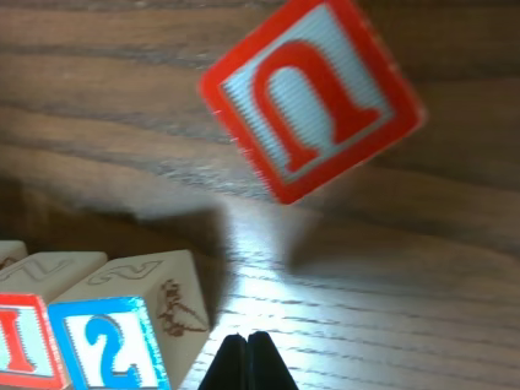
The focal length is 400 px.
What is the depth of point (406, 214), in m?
0.10
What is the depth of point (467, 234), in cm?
9.8
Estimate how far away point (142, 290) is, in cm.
9.7
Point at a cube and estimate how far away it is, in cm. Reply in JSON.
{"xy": [4, 301], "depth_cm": 10.5}
